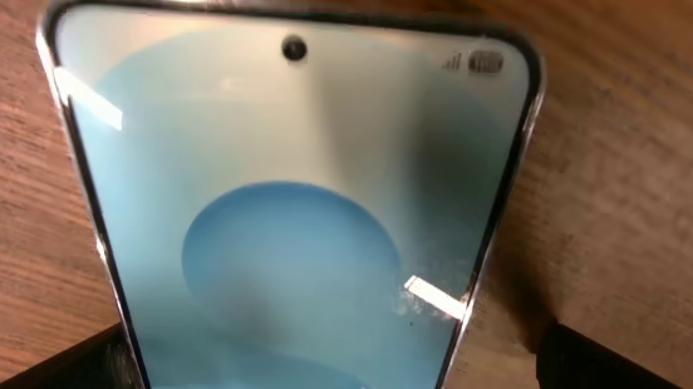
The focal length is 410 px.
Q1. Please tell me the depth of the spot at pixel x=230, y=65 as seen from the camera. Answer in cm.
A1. About 6.1 cm from the camera.

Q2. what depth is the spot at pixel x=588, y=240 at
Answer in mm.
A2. 82 mm or so.

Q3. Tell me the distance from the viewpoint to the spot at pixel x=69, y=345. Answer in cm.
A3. The depth is 9.9 cm.

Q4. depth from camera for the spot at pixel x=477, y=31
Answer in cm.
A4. 6.3 cm or so.

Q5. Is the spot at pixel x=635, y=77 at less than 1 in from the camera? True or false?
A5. False.

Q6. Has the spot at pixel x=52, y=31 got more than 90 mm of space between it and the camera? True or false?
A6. False.

